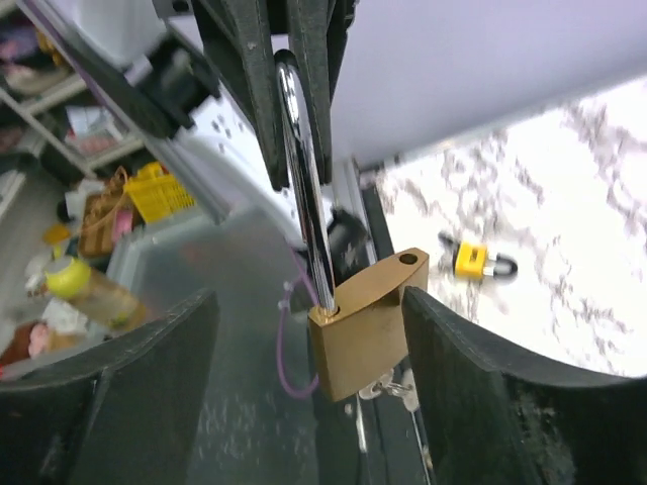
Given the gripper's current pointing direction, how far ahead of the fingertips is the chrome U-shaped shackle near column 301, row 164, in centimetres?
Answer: 0.9 centimetres
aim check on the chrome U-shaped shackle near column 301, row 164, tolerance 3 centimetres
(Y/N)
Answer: N
